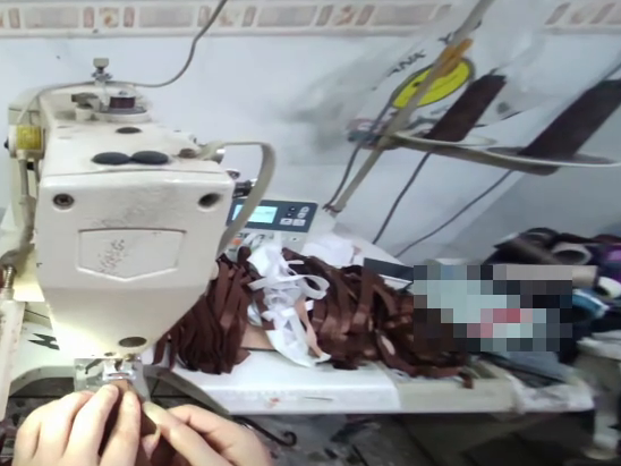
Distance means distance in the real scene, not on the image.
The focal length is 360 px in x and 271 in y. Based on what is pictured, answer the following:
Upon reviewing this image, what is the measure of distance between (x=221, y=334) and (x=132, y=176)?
1.395 ft

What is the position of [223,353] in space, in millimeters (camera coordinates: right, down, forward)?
(-85, 203, 484)

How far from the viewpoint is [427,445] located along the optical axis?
1.394 meters

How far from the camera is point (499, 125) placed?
834 mm

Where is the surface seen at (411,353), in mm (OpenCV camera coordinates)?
(127, 222, 647)

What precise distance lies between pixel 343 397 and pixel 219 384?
6.00 inches

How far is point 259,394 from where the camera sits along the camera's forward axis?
1.583ft

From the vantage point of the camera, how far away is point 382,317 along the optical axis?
66.0 centimetres

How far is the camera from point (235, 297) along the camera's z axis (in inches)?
22.45

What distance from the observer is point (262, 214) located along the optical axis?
0.772 m

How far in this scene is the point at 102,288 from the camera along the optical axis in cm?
16.1

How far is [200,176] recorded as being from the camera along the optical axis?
15.3 centimetres

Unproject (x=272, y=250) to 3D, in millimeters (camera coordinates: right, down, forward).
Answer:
(-46, 33, 669)

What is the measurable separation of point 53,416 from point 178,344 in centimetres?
28.0

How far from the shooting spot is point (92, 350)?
20.2 cm

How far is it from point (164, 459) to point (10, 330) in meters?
0.196
